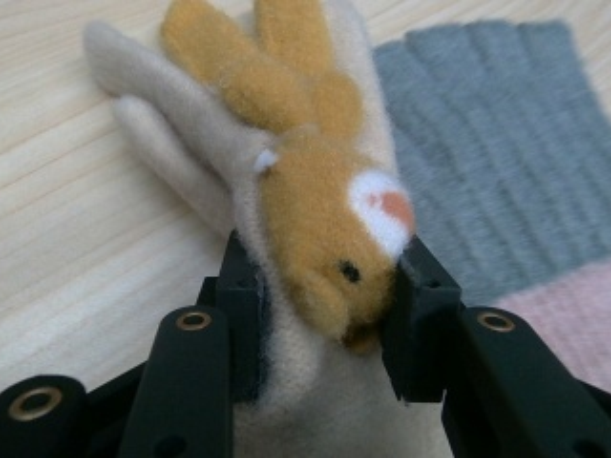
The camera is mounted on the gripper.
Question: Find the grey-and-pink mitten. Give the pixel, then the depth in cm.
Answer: (526, 180), 14.0 cm

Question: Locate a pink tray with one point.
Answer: I don't see a pink tray.

